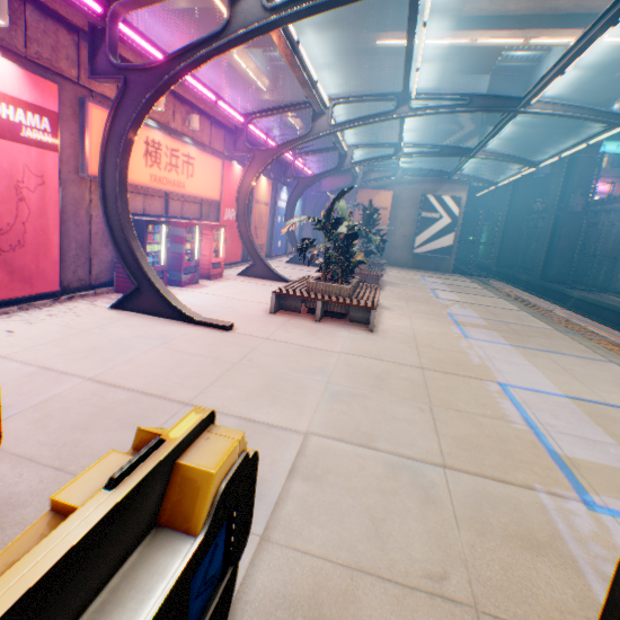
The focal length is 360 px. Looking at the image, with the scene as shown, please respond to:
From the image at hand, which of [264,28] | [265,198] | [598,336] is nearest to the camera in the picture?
[264,28]

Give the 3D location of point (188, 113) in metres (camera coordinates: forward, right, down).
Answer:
(11.51, -4.06, -6.56)

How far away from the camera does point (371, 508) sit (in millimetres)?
3244

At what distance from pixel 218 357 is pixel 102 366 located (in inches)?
68.1

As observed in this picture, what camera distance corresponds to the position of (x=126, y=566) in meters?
1.24

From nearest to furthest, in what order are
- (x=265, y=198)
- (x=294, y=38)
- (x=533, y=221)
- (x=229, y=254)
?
(x=294, y=38)
(x=229, y=254)
(x=265, y=198)
(x=533, y=221)

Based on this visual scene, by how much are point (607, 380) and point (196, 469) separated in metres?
8.79

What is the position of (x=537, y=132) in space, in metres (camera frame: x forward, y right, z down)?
(39.77, 24.55, -19.43)

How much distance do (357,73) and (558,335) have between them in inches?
962

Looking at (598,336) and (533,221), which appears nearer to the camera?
(598,336)

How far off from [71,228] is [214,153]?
23.9 feet

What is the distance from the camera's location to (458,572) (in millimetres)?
2773

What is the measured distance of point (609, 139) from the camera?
43.4 metres

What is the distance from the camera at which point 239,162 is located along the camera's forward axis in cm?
1596

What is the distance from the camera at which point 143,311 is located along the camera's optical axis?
788 centimetres

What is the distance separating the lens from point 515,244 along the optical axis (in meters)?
43.1

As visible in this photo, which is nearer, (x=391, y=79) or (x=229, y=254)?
(x=229, y=254)

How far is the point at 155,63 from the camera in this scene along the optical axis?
6652mm

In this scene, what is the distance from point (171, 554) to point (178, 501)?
18cm

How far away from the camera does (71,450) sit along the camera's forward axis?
338 cm

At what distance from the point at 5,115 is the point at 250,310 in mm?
6229

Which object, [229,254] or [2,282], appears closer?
[2,282]

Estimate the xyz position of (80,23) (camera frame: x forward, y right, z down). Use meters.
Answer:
(7.02, -4.81, -6.01)
